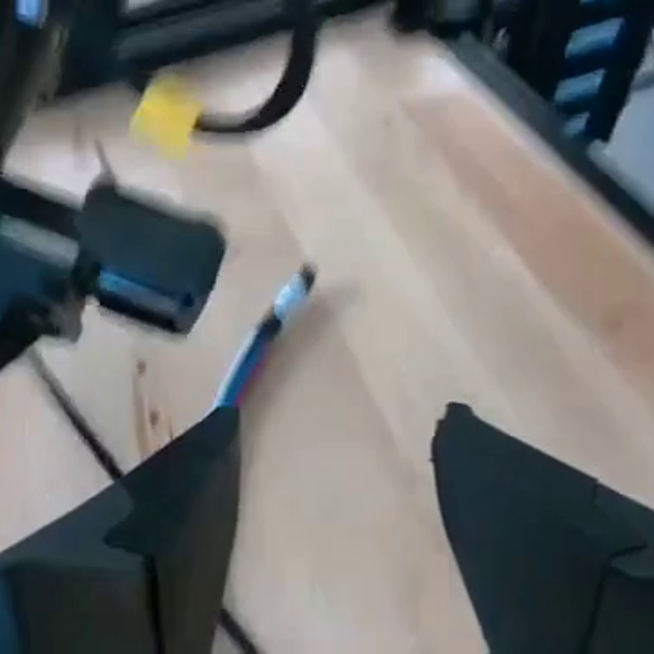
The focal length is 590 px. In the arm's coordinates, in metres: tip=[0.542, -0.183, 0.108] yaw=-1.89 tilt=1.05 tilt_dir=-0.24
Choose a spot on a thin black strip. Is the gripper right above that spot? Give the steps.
Thin black strip: at (66, 406)
Spot straight below the gripper: (352, 596)
Offset right in the image ≈ -0.113 m
Offset up in the image ≈ 0.077 m
Image right, in the arm's axes = (cos(yaw), sin(yaw)) = (cos(-1.89), sin(-1.89)) = (-0.314, -0.949)
Image up, in the arm's axes = (-sin(yaw), cos(yaw)) = (0.949, -0.314)
Move = offset right × image right + offset up × image up = -0.113 × (-0.314, -0.949) + 0.077 × (0.949, -0.314) = (0.109, 0.083) m
Goal = tip + move = (0.542, -0.183) + (0.109, 0.083) = (0.651, -0.100) m
Length of the move = √(0.109² + 0.083²) = 0.137 m
Lined up (within 0.02 m)? 0.137 ≥ 0.02, so no
